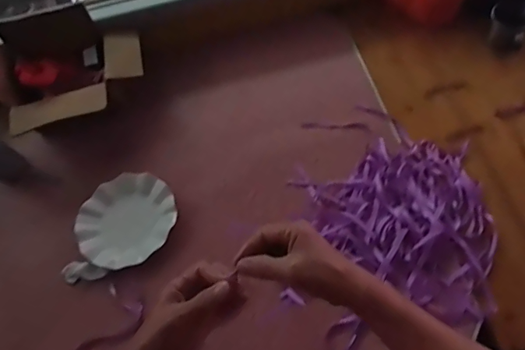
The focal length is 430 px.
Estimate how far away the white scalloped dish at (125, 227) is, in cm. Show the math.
Edges: (75, 221), (176, 221)
Real size: about 19.5 cm
Apparent size = 176 - 75 = 101 px
Distance from the camera = focal length * real size / apparent size = 430 * 19.5 / 101 = 83.0 cm
